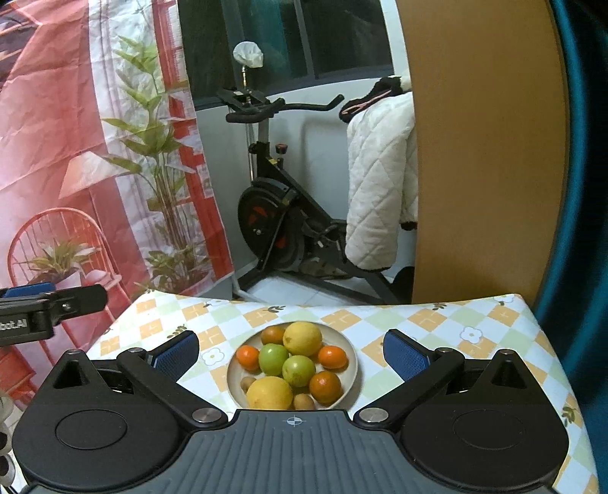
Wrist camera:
What's the distance from my viewpoint to point <229, 455>? Answer: It's about 45 mm away.
How far is the wooden panel at <482, 152> away from point <325, 398>? Answer: That's roughly 486 mm.
Quick one: depth of the checked tablecloth at <455, 323>? Answer: It's about 432 mm away.
Which object has the greater depth, point <459, 164> or point <336, 106>? Answer: Point <336, 106> is further away.
Give me the depth of point <325, 398>. Answer: About 338 mm from the camera.
How far into the scene is the wooden panel at <482, 152>, counting from the camera? Answer: Somewhere near 397 mm.
Point <336, 106> to the checked tablecloth at <455, 323>, how far? Answer: My estimate is 1102 mm.
